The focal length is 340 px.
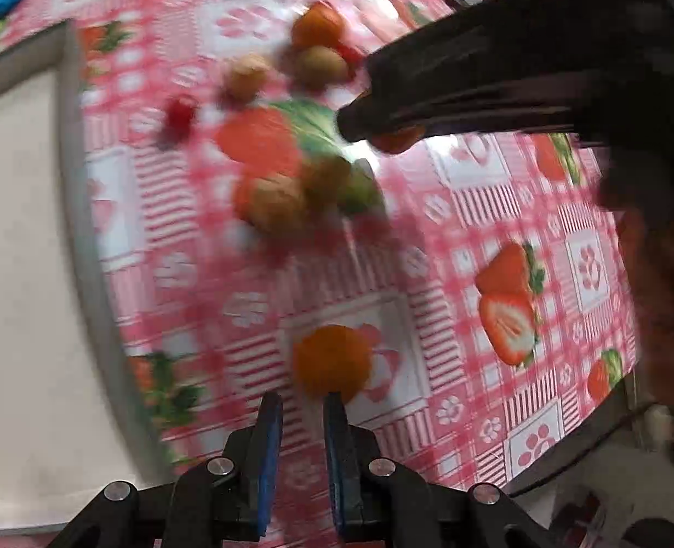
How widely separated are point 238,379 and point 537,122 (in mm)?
170

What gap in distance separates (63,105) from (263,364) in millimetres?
188

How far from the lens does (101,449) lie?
4.57 inches

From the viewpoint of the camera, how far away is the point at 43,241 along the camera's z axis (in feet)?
0.394

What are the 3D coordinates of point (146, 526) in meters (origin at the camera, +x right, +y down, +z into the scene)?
(-0.041, 0.054, 0.049)

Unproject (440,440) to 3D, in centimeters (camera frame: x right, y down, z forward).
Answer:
(6.1, 9.2, 16.9)

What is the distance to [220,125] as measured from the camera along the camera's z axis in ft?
0.515

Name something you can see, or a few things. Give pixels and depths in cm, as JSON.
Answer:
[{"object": "red-and-white checked worktop", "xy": [466, 246], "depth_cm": 18.9}, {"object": "small round orange mandarin", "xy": [331, 360], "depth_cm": 15.1}]

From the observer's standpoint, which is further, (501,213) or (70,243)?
(501,213)

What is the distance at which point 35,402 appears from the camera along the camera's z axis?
0.108 metres

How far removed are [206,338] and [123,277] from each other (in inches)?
1.95

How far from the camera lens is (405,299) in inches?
6.81

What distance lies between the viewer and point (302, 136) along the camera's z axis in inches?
6.64

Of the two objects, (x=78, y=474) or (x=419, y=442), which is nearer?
(x=78, y=474)

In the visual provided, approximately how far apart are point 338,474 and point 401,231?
5.19 inches

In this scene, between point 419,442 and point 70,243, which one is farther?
point 419,442

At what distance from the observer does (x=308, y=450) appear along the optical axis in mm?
148

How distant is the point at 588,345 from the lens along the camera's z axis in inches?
8.66
